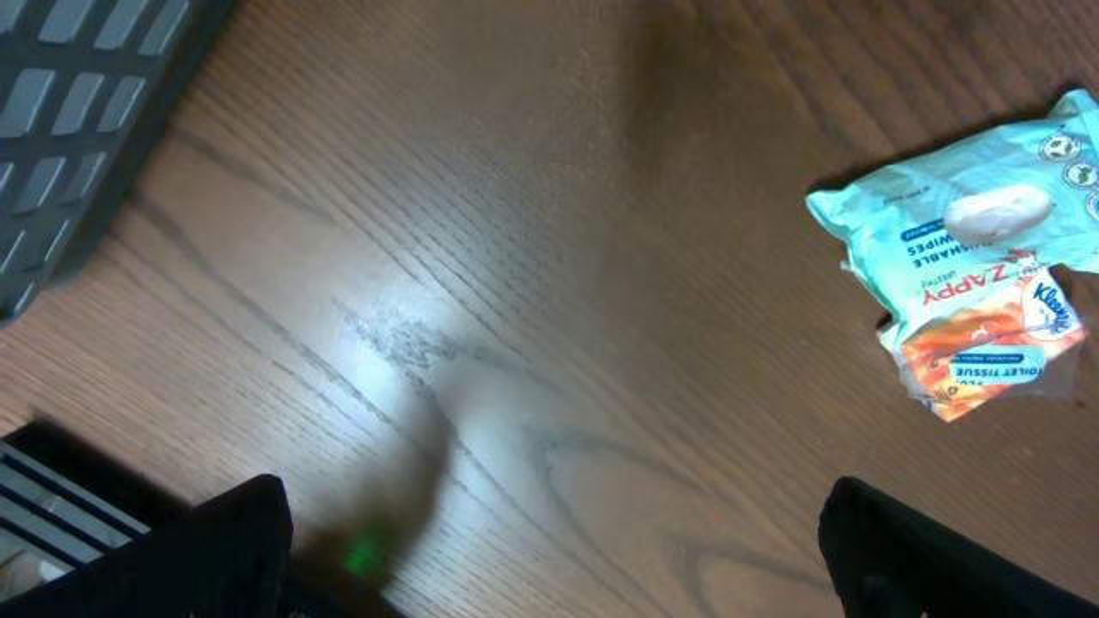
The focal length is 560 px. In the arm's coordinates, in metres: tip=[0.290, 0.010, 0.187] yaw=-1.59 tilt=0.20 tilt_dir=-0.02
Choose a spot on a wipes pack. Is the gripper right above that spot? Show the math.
Wipes pack: pixel (971, 215)
Spot straight below the gripper: (554, 278)
Error right in the picture: about 0.182 m
Error up in the picture: about 0.039 m
Picture right, in the arm's axes = (cos(yaw), sin(yaw)) = (cos(-1.59), sin(-1.59)) = (-0.019, -1.000)
Picture up, in the arm's axes = (-sin(yaw), cos(yaw)) = (1.000, -0.019)
Move = error right * picture right + error up * picture up = 0.182 * (-0.019, -1.000) + 0.039 * (1.000, -0.019) = (0.036, -0.183) m
New position = tip + move = (0.290, 0.010) + (0.036, -0.183) = (0.326, -0.173) m
Distance to move = sqrt(0.036^2 + (-0.183)^2) = 0.187 m
Lined up (within 0.02 m)? 0.187 >= 0.02, so no
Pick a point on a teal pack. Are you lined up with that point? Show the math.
Teal pack: pixel (929, 275)
Spot straight below the gripper: (554, 278)
Error right in the picture: about 0.164 m
Error up in the picture: about 0.013 m
Picture right, in the arm's axes = (cos(yaw), sin(yaw)) = (cos(-1.59), sin(-1.59)) = (-0.019, -1.000)
Picture up, in the arm's axes = (-sin(yaw), cos(yaw)) = (1.000, -0.019)
Move = error right * picture right + error up * picture up = 0.164 * (-0.019, -1.000) + 0.013 * (1.000, -0.019) = (0.010, -0.164) m
New position = tip + move = (0.290, 0.010) + (0.010, -0.164) = (0.300, -0.154) m
Distance to move = sqrt(0.010^2 + (-0.164)^2) = 0.164 m
Lined up (within 0.02 m)? 0.164 >= 0.02, so no
